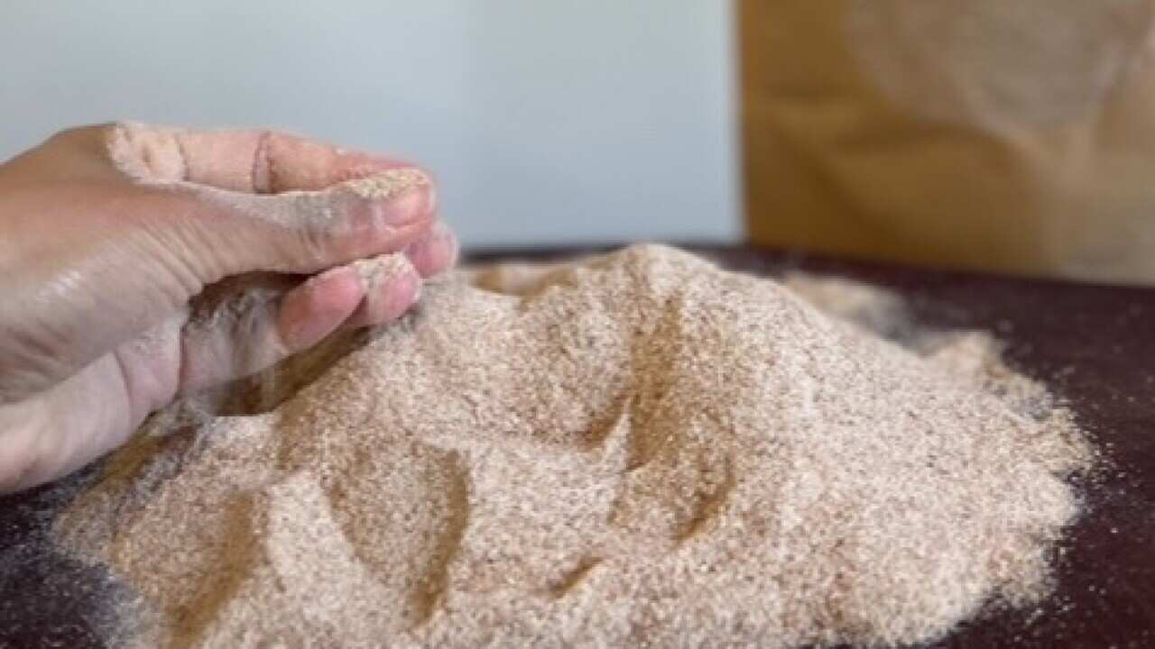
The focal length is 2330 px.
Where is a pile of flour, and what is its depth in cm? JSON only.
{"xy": [597, 481], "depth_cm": 51.8}
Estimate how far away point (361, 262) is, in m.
0.549
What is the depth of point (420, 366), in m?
0.554
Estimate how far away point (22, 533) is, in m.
0.541
